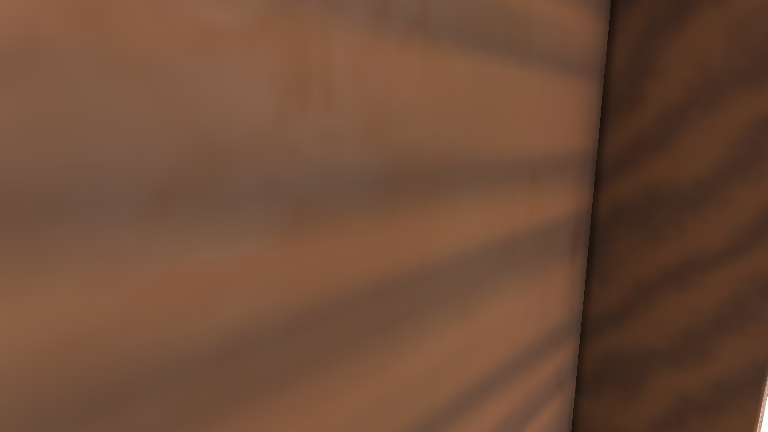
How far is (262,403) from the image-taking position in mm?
131

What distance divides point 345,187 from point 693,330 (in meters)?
0.25

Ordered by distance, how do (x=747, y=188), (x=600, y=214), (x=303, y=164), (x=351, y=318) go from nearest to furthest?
(x=303, y=164) < (x=351, y=318) < (x=747, y=188) < (x=600, y=214)

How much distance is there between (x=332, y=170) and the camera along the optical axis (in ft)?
0.45

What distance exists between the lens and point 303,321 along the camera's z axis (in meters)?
0.14

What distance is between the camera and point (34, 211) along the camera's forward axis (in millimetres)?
87

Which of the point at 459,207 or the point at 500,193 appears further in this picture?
the point at 500,193

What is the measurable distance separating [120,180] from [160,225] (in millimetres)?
13

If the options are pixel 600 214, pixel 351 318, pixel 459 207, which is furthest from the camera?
pixel 600 214

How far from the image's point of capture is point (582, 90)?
0.26 metres

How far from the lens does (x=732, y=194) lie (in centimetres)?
24.8

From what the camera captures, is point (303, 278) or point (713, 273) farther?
point (713, 273)

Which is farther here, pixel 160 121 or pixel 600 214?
pixel 600 214

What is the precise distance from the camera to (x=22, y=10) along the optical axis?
81 mm

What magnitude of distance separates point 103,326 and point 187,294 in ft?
0.06

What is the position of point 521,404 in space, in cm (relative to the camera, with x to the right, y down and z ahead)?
(7.9, 10.8, 26.4)

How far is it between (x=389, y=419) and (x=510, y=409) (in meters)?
0.11

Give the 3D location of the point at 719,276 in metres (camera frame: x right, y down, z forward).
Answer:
(0.189, 0.034, 0.258)

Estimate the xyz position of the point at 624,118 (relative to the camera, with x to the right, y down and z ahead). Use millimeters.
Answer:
(146, -59, 279)

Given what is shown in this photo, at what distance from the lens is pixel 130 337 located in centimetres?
10.2

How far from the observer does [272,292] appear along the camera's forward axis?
0.421 feet

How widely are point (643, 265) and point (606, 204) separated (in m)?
0.04
